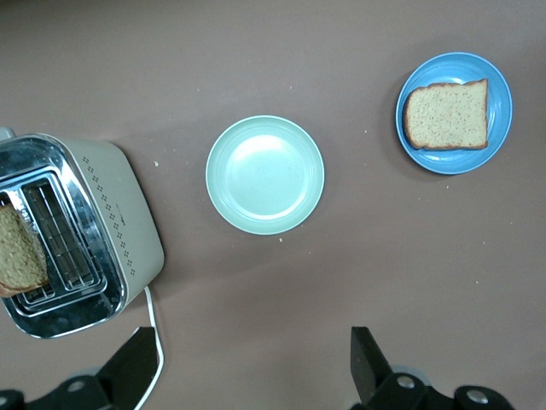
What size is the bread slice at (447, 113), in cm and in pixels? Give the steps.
True size ≈ 13.8 cm
Edge pixels: (403, 115), (486, 113)
Size in pixels = √((486 - 403)² + (115 - 113)²) = 83 px
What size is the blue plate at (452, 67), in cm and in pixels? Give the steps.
True size ≈ 19.9 cm
Edge pixels: (454, 52), (454, 173)
Size in pixels = 173 - 52 = 121 px
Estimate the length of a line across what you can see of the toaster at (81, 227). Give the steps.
True size ≈ 24.7 cm
Edge pixels: (79, 139), (84, 328)
Size in pixels = √((84 - 79)² + (328 - 139)²) = 189 px
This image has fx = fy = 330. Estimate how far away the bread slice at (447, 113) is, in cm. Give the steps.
Depth = focal length · true size / size in pixels = 330 · 13.8 / 83 = 54.9 cm
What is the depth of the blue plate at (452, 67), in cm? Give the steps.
Depth = focal length · true size / size in pixels = 330 · 19.9 / 121 = 54.3 cm
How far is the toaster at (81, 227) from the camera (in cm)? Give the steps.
Depth = focal length · true size / size in pixels = 330 · 24.7 / 189 = 43.1 cm
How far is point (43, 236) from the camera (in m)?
0.406
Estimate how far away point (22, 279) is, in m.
0.392
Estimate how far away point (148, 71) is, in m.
0.547
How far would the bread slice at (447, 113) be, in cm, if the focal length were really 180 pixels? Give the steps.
Depth = focal length · true size / size in pixels = 180 · 13.8 / 83 = 29.9 cm
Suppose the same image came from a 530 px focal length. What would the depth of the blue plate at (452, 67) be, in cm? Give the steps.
Depth = focal length · true size / size in pixels = 530 · 19.9 / 121 = 87.2 cm
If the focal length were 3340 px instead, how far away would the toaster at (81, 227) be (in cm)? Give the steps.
Depth = focal length · true size / size in pixels = 3340 · 24.7 / 189 = 436.5 cm
